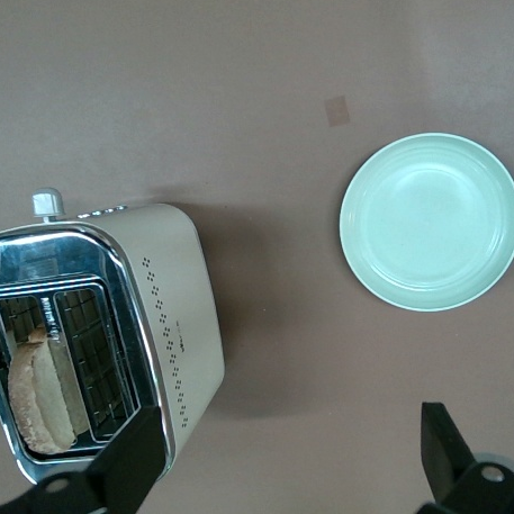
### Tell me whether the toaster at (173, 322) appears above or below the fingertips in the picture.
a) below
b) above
b

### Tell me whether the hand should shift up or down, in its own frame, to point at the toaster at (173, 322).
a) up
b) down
b

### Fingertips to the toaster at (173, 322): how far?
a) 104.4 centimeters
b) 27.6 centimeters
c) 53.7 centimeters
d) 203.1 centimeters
b

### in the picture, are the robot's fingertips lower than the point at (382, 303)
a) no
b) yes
b

